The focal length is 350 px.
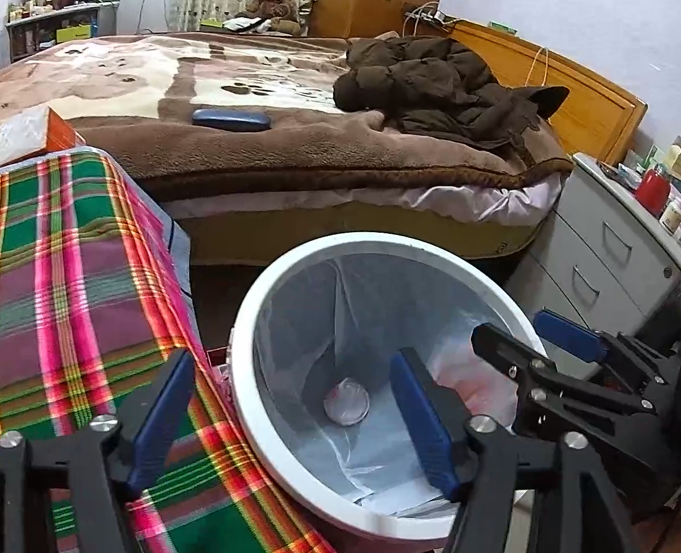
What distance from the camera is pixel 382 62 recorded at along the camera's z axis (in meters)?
0.79

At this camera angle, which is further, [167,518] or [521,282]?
[521,282]

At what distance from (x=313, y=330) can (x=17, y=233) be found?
0.939 ft

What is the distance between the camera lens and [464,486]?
0.06 m

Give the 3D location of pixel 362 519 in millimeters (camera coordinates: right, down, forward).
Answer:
(15, 116, 138)

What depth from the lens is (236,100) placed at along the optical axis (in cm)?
67.4

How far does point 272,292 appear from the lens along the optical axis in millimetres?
236

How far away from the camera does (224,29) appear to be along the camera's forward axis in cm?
169.1

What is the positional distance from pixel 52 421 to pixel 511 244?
0.90 meters

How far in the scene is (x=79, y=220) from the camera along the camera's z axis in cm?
22.5

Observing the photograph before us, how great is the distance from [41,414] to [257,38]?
1748 mm

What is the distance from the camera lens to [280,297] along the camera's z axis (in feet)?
0.82

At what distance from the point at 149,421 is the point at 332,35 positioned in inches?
88.64

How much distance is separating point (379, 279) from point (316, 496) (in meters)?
0.21

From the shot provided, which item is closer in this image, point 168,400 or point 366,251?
point 168,400

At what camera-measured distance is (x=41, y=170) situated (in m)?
0.24

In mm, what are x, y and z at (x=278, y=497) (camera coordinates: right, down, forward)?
(-26, 107, 142)

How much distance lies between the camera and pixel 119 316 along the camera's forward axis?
0.18 meters

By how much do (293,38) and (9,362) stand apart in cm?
184.7

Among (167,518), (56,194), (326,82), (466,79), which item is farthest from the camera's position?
(326,82)

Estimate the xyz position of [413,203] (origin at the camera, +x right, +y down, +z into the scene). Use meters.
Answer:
(0.136, -0.133, 0.627)

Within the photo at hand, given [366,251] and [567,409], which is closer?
[567,409]

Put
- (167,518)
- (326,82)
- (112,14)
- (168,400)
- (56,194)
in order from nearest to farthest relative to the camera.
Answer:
(168,400), (167,518), (56,194), (326,82), (112,14)
